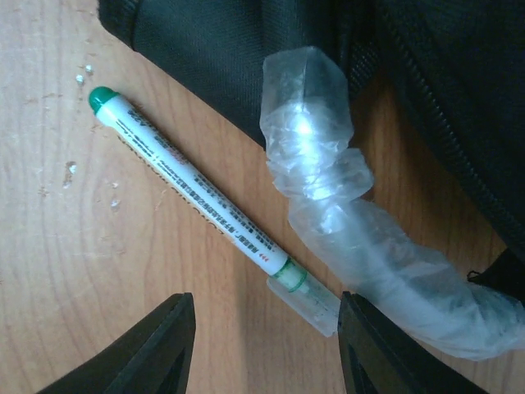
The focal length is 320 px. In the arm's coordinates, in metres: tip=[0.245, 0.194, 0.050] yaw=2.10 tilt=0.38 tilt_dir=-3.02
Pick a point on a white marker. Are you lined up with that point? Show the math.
White marker: at (290, 282)
Where the gripper would land: (252, 269)
Gap right in the picture ≈ 0.015 m
Gap up in the picture ≈ -0.003 m
Picture right, in the arm's axes = (cos(yaw), sin(yaw)) = (cos(2.10), sin(2.10)) = (-0.505, 0.863)
Picture up, in the arm's axes = (-sin(yaw), cos(yaw)) = (-0.863, -0.505)
Move = gap right × picture right + gap up × picture up = 0.015 × (-0.505, 0.863) + (-0.003) × (-0.863, -0.505) = (-0.005, 0.014) m
Target = tip + move = (0.245, 0.194) + (-0.005, 0.014) = (0.240, 0.208) m
Length of the move = √((-0.005)² + 0.014²) = 0.015 m
Lined up (within 0.02 m)? 0.015 < 0.02, so yes
